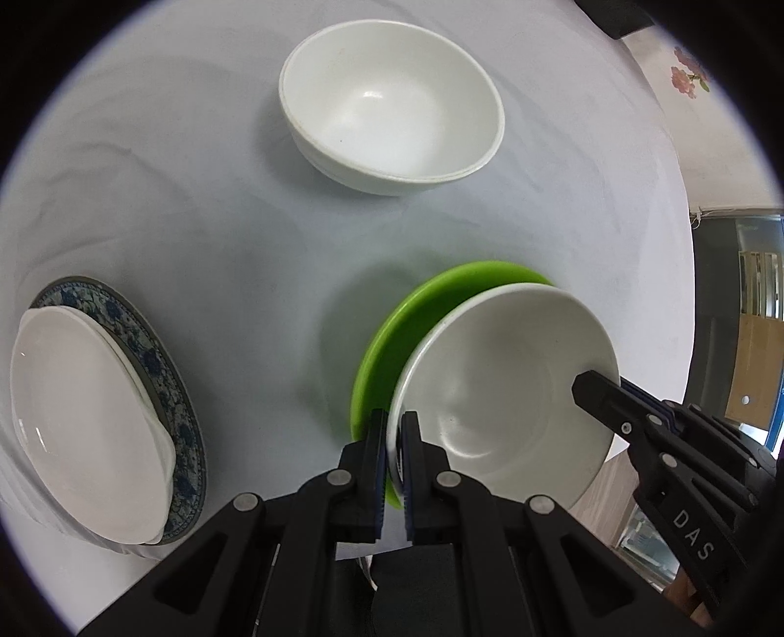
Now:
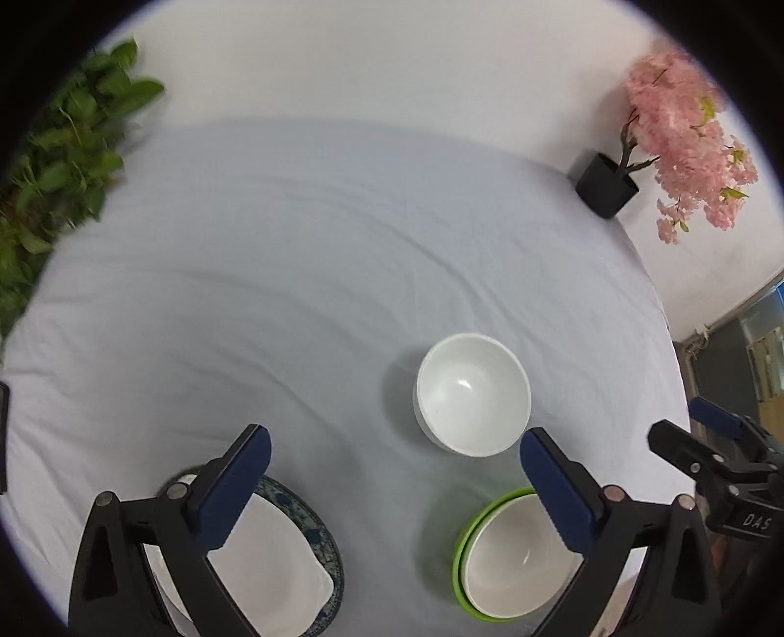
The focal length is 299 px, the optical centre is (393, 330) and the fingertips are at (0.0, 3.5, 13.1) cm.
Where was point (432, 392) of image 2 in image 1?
[332, 117]
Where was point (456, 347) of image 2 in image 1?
[363, 45]
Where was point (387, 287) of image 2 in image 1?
[281, 8]
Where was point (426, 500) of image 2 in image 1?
[326, 284]
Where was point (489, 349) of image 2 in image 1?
[424, 46]
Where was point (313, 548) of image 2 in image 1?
[156, 382]
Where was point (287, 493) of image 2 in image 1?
[114, 299]
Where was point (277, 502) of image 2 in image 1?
[105, 315]
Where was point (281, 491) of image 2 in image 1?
[107, 297]
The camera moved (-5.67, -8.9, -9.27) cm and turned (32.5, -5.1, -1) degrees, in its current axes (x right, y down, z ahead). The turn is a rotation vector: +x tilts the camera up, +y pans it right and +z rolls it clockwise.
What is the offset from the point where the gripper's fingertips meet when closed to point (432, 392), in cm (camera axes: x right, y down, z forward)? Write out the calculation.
Same point in image 1: (332, 117)
Lens distortion: too large to triangulate
Estimated depth ≈ 28.3 cm
Right of the camera = (x − centre x) × depth ÷ focal length = (432 − 393) × 28.3 ÷ 299 = 3.7 cm
Down from the camera = (y − centre y) × depth ÷ focal length = (392 − 330) × 28.3 ÷ 299 = 5.9 cm
From the fingertips = (right, down, depth) − fingertips = (3.7, 5.9, 28.3) − (0.0, 3.5, 13.1) = (3.7, 2.4, 15.2) cm
Would closing now pinch that exact spot? no
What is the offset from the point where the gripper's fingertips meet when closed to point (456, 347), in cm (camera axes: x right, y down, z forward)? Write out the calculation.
Same point in image 1: (363, 45)
Lens distortion: too large to triangulate
Estimated depth ≈ 29.1 cm
Right of the camera = (x − centre x) × depth ÷ focal length = (456 − 393) × 29.1 ÷ 299 = 6.1 cm
Down from the camera = (y − centre y) × depth ÷ focal length = (347 − 330) × 29.1 ÷ 299 = 1.7 cm
From the fingertips = (right, down, depth) − fingertips = (6.1, 1.7, 29.1) − (0.0, 3.5, 13.1) = (6.1, -1.8, 16.0) cm
Would closing now pinch that exact spot? no
